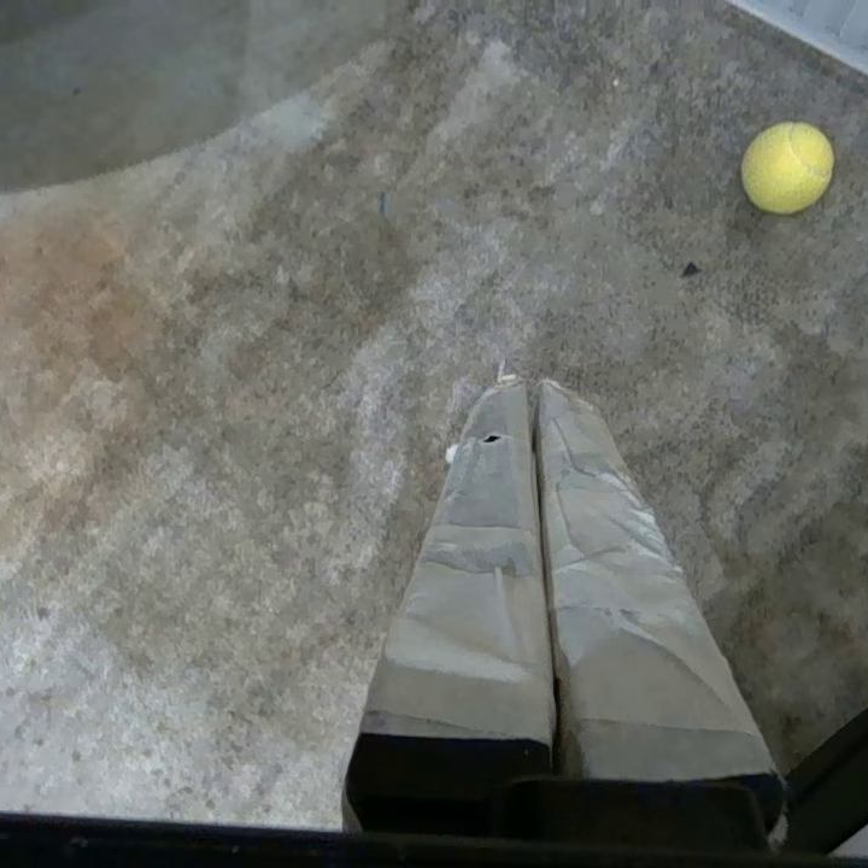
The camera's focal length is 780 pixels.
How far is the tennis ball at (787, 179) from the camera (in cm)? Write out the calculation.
Physical span: about 6.6 cm
Edge pixels: (787, 122), (787, 213)
Span in pixels = 213 - 122 = 91 px
Depth = focal length * physical span / span in pixels = 780 * 6.6 / 91 = 56.6 cm
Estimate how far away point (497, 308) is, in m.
0.623
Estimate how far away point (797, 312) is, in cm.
61.9
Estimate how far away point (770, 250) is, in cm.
62.4
